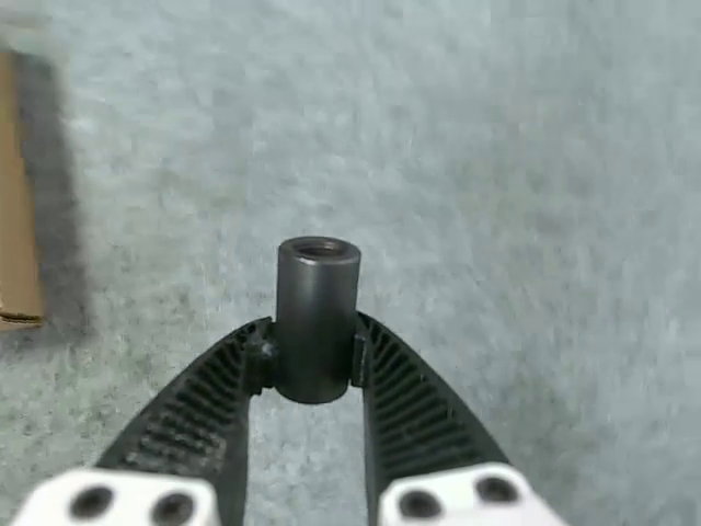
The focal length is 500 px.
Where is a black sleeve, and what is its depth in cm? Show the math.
Location: (318, 287)
Endpoints: (275, 318), (354, 322)
Span in the image = √((354 − 275)² + (322 − 318)²) = 79 px
True span ≈ 1.9 cm
Depth = focal length × true span ÷ span in the image = 500 × 1.9 ÷ 79 = 12.0 cm
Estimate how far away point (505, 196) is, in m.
0.268
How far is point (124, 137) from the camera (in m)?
0.261
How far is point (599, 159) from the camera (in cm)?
27.2
